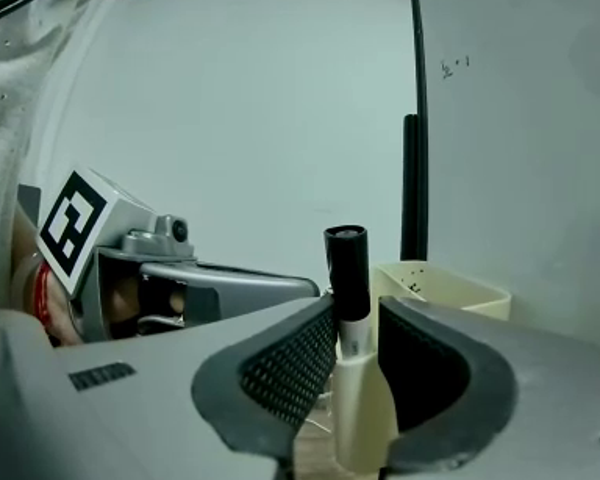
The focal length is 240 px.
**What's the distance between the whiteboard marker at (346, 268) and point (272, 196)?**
Roughly 131.8 cm.

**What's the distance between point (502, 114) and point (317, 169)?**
Roughly 129.2 cm.

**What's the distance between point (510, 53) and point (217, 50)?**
Roughly 164.2 cm.

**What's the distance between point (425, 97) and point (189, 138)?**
Roughly 142.6 cm.

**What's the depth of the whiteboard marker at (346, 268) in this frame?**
Roughly 10.3 cm.

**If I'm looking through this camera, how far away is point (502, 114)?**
Roughly 10.5 cm.

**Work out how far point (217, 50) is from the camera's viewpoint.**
Roughly 116.7 cm.

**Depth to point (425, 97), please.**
Roughly 20.2 cm.

